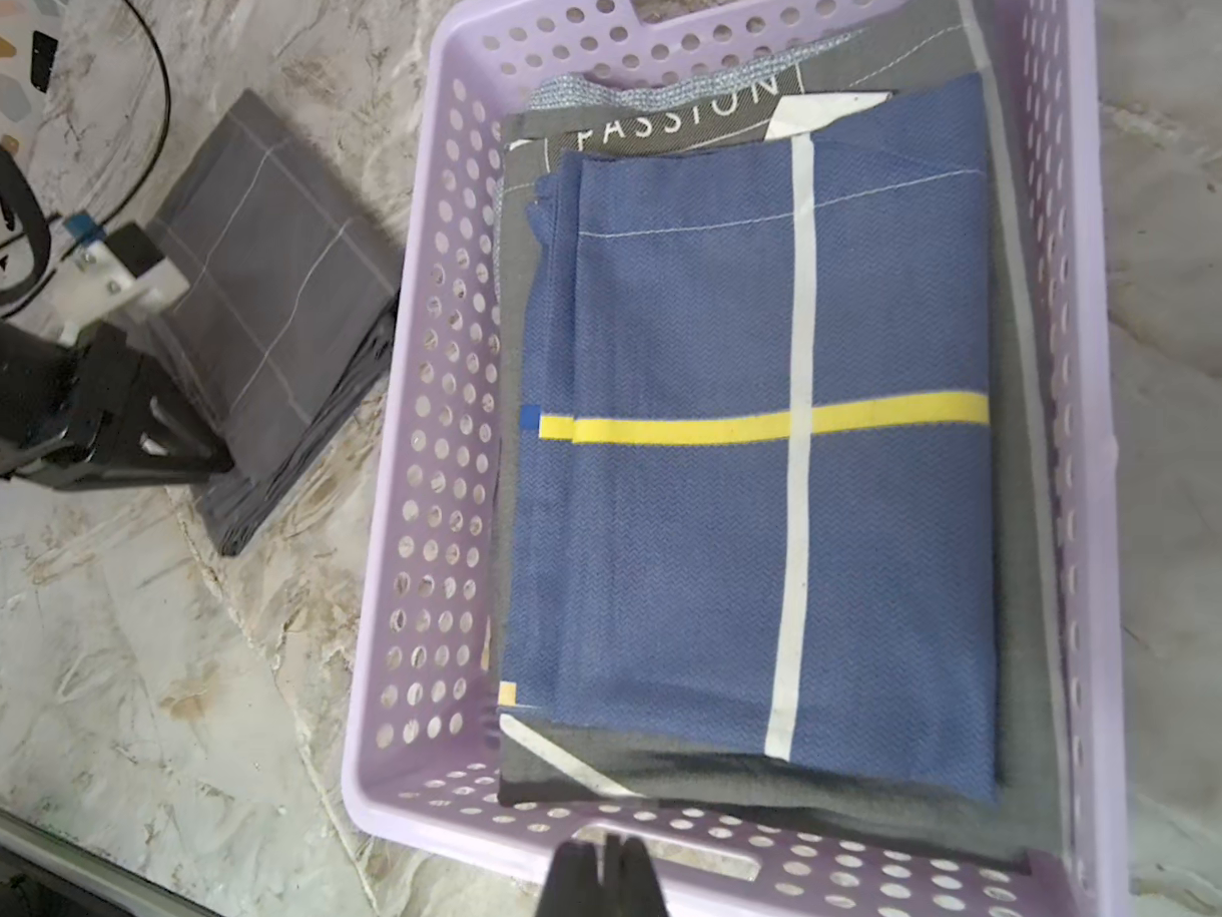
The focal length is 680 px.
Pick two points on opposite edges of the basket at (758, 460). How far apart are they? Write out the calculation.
Actual span: about 25.2 cm
Edge pixels: (381, 460), (1115, 460)
Span in the image = 1115 - 381 = 734 px
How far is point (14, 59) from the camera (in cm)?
64.6
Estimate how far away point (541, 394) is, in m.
0.28
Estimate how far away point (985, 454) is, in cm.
20.2
